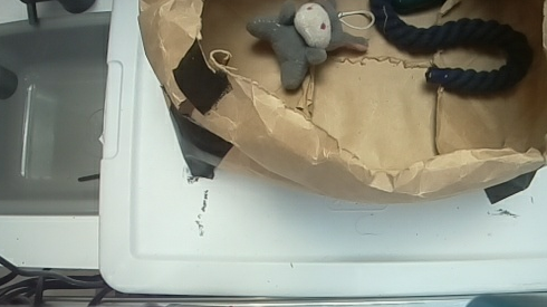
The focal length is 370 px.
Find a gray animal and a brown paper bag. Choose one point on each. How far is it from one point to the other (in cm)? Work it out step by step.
Gray animal: at (305, 32), depth: about 25.9 cm
Brown paper bag: at (366, 133), depth: about 29.5 cm
Difference across the image: about 8.2 cm
Depth difference = 29.5 - 25.9 = 3.6 cm
Total distance = sqrt(difference across the image^2 + depth difference^2) = sqrt(8.2^2 + 3.6^2) = 9.0 cm
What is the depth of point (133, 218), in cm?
29.3
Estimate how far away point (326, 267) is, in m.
0.28
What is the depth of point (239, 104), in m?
0.17
